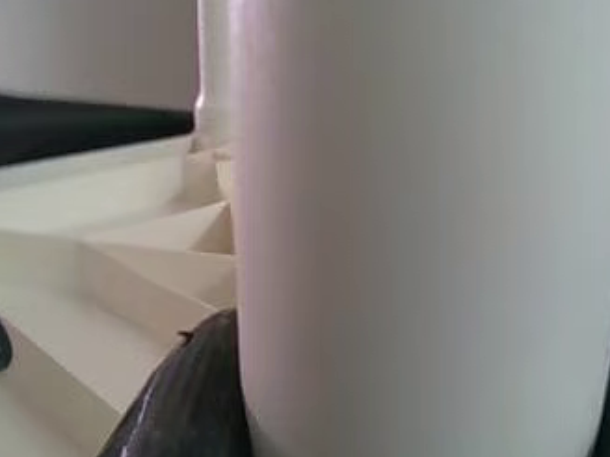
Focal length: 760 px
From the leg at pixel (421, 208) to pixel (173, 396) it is 0.03 meters.
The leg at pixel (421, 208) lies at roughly 0.06 meters from the camera.
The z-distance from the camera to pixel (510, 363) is 0.06 meters.
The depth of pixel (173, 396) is 0.07 meters.
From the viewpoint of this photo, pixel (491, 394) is 0.06 meters away.
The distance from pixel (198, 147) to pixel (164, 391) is 0.54 meters.
